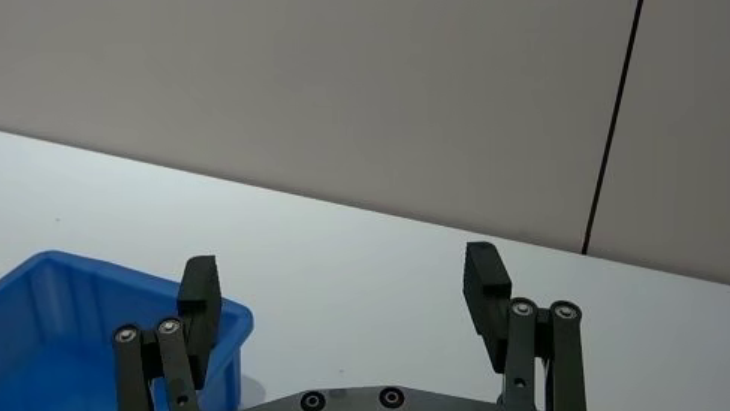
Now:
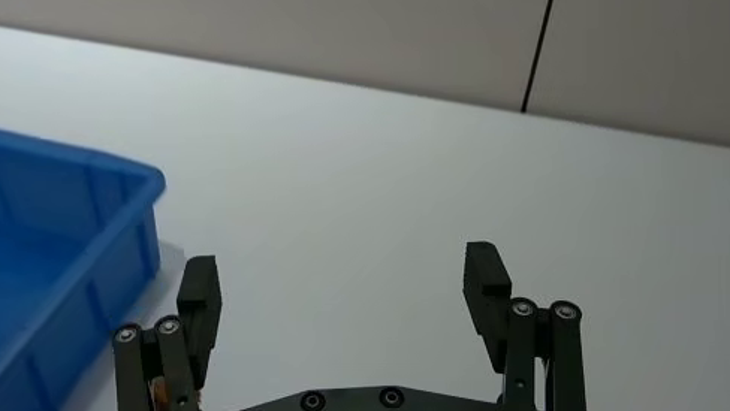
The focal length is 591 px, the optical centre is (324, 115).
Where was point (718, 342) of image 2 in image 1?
out of view
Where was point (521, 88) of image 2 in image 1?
[581, 231]
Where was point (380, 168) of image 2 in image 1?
[446, 307]
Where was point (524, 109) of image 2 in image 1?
[584, 251]
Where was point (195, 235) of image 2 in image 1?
[272, 369]
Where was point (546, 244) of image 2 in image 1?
[614, 396]
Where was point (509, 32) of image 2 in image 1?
[567, 177]
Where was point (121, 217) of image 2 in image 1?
[216, 355]
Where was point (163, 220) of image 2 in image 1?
[242, 352]
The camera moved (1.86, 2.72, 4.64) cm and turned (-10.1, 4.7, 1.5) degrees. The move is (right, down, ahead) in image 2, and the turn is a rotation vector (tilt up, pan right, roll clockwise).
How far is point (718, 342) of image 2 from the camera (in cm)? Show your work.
Match in image 1: out of view, so can't triangulate
Estimated depth: about 34.5 cm
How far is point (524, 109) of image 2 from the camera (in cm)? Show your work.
Match in image 1: (584, 251)
Lens distortion: small
Without the rotation = (584, 251) rotated by (10.1, -4.7, -1.5) degrees = (525, 136)
Disparity in y = 136 - 109 = 27 px
Pixels from centre = 136 - 115 = 21 px
Depth = (focal length * move down - pixels from centre * move ahead) / disparity = (591 * 2.72 - 21 * 4.64) / 27 = (1607.52 - 97.44) / 27 = 1510.08 / 27 = 55.9 cm
